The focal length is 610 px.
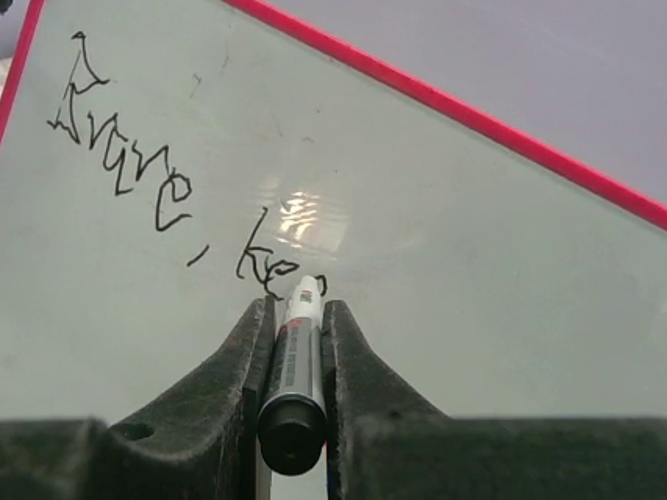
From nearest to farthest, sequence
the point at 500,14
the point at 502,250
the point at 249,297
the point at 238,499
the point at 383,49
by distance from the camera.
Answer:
the point at 238,499
the point at 502,250
the point at 249,297
the point at 500,14
the point at 383,49

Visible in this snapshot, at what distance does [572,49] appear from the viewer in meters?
0.517

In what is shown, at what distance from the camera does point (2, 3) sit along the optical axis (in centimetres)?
20.4

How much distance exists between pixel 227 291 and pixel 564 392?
12.2 cm

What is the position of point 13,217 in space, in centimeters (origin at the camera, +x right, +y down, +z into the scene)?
(-13.7, -1.4, 26.0)

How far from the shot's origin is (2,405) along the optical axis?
0.919 feet

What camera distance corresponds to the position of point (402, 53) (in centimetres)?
58.3

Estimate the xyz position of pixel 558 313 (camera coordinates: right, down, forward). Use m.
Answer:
(0.070, 0.020, 0.192)

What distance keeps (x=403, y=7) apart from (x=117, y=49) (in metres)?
0.396

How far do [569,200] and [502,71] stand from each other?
39.9 centimetres

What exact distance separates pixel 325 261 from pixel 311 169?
0.033 meters

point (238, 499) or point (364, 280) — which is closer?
point (238, 499)

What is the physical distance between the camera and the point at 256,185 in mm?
220

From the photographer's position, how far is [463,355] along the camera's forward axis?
0.204 meters

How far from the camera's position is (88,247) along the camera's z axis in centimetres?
24.9

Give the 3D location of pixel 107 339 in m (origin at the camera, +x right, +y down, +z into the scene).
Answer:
(-0.094, 0.037, 0.253)

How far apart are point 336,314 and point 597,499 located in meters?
0.102

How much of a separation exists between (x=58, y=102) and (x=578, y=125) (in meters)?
0.444

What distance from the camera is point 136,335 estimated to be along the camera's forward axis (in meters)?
0.248

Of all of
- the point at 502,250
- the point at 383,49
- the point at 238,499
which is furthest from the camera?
the point at 383,49

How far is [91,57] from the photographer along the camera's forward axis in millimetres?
235

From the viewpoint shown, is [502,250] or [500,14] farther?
[500,14]

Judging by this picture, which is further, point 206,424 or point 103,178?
point 103,178
